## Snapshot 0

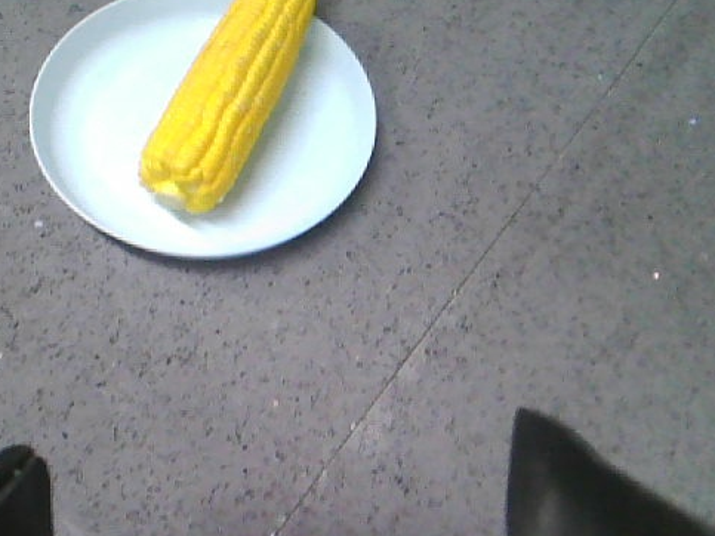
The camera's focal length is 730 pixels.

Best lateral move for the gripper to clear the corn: right.
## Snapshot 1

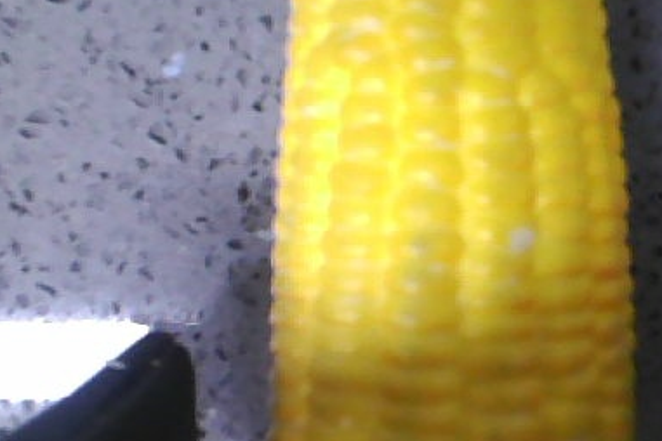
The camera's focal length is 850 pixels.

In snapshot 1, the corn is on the right.
